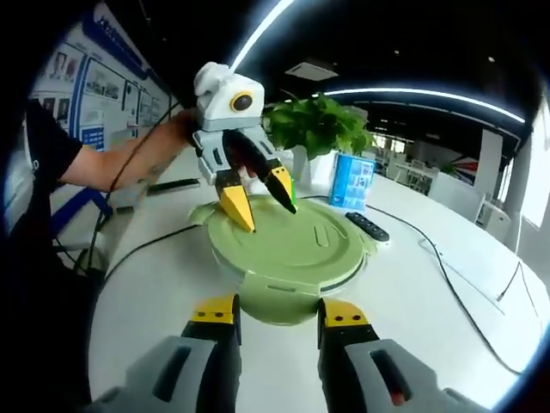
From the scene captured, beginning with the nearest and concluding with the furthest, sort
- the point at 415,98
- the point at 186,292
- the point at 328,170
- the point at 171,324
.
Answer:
the point at 171,324, the point at 186,292, the point at 328,170, the point at 415,98

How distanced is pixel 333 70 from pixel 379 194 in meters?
3.79

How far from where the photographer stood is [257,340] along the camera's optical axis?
0.456 ft

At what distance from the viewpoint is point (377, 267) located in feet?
0.83

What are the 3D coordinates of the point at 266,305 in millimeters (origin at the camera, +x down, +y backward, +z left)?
(60, -106, 11)

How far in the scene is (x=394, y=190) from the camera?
2.441ft

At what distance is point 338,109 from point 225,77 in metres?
0.40

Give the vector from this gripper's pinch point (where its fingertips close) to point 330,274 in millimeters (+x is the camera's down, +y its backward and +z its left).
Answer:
(-8, 0, -24)

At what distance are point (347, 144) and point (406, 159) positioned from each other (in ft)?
17.03

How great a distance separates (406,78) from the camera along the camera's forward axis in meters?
2.29

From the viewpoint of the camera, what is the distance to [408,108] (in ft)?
12.09

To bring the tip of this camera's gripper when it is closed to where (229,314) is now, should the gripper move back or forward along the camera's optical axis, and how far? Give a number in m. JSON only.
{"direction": "back", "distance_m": 0.047}

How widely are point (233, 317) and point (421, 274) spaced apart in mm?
309

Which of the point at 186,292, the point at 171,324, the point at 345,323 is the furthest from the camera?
the point at 186,292

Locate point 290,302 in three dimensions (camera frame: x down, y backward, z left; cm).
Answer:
(5.8, -10.7, -0.5)

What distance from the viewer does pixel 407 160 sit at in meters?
4.17

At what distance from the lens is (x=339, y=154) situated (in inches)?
16.06

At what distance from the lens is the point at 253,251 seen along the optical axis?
0.479 ft

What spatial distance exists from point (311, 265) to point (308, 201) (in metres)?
0.12

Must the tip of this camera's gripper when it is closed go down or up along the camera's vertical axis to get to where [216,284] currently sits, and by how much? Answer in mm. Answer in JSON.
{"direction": "down", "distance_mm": 31}

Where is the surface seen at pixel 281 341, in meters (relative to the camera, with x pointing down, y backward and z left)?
(0.122, -0.141, 0.002)

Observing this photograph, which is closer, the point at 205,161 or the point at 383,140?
the point at 205,161

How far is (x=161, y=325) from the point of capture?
12.5 centimetres

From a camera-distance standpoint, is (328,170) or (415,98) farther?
(415,98)

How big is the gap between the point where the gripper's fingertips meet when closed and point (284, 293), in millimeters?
23

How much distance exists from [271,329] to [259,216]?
123mm

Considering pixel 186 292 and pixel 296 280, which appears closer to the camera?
pixel 296 280
